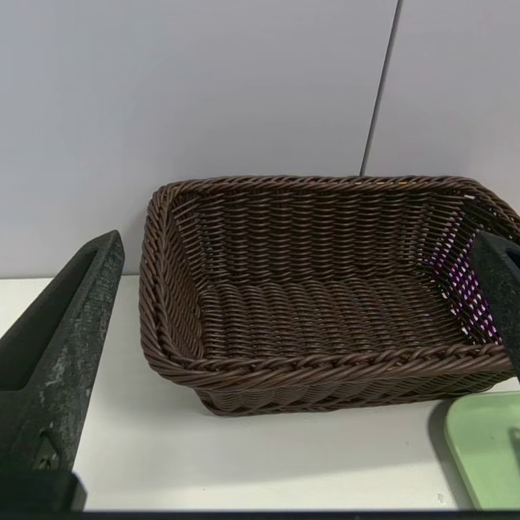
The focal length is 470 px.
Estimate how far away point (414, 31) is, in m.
0.34
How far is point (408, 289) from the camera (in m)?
0.45
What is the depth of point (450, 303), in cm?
43.1
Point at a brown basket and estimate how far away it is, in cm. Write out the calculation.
Location: (315, 309)
Edges: (360, 178), (360, 406)
Apparent size = 406 - 178 = 228 px
Real size ≈ 18.9 cm
Depth = focal length × real size / apparent size = 470 × 18.9 / 228 = 39.0 cm
